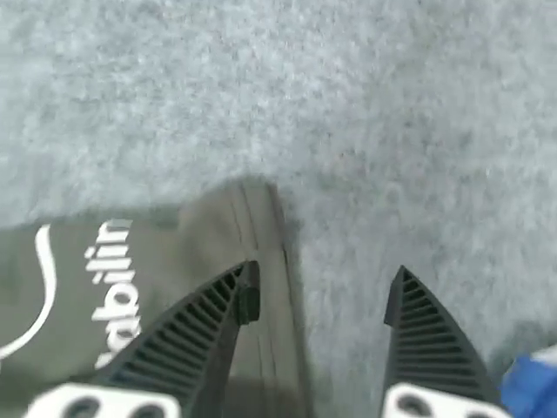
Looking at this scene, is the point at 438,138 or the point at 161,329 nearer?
the point at 161,329

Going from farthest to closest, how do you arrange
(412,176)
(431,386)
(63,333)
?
(412,176)
(63,333)
(431,386)

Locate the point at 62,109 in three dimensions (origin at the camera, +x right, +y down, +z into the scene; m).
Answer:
(-0.104, -0.047, 0.183)

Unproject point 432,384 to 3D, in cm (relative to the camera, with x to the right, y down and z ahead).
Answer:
(3.0, 3.6, 8.1)

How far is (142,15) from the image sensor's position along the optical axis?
18.8 centimetres

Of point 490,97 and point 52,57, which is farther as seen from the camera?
point 490,97

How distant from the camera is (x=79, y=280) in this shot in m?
0.174

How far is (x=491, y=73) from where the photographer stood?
0.204 metres

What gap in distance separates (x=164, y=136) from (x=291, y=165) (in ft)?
0.202

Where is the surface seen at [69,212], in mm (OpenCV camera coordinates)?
(-100, 1, 182)

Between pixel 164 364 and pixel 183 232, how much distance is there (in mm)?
103

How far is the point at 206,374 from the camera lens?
0.085 m

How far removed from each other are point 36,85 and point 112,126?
3.9 centimetres

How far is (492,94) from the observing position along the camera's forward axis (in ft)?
0.669

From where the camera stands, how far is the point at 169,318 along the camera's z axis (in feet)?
0.326

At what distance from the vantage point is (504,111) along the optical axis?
204 mm

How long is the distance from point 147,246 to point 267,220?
0.056m

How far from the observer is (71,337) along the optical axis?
171 mm

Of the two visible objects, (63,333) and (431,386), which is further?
(63,333)

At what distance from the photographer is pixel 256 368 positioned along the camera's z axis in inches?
7.40

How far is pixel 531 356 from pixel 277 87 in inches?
7.42

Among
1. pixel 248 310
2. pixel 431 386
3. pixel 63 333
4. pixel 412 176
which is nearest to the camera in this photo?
pixel 431 386
